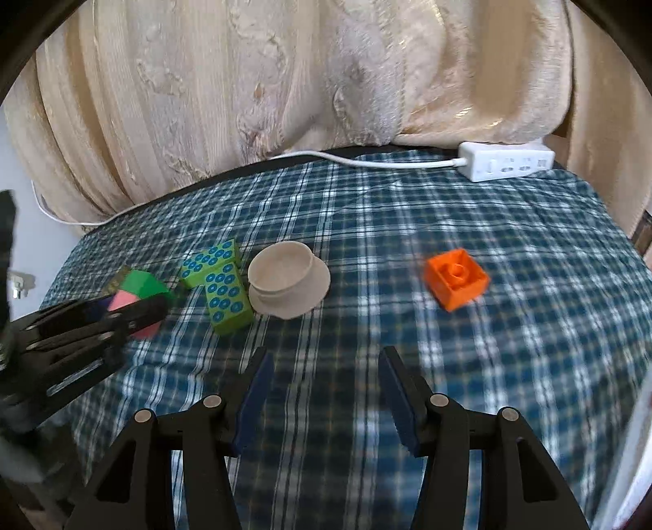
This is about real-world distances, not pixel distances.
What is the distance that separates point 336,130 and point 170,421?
37.6cm

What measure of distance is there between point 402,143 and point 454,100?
11.1 centimetres

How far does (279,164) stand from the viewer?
0.36 meters

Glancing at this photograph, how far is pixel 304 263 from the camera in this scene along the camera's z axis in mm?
175

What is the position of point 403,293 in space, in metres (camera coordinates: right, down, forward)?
(0.053, 0.005, 0.170)

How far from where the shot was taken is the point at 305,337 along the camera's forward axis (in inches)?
6.36

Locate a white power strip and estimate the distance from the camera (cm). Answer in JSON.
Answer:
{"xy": [505, 161], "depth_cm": 23.1}

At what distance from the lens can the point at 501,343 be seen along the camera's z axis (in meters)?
0.13

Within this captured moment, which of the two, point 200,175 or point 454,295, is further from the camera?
point 200,175

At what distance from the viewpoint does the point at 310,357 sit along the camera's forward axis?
15.1 cm

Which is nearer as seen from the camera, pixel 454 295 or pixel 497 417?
pixel 497 417

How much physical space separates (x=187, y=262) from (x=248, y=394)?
0.19 metres

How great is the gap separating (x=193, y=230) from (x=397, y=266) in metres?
0.25

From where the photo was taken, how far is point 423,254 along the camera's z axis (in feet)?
0.62

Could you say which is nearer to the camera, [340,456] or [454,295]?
[340,456]

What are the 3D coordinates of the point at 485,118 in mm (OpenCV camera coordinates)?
(198, -210, 215)

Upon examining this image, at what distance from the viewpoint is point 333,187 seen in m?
0.28

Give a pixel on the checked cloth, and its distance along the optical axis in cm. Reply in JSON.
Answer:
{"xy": [366, 228], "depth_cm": 22.1}

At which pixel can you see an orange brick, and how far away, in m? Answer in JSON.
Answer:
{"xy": [454, 282], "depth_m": 0.146}

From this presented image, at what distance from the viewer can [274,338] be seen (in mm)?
165
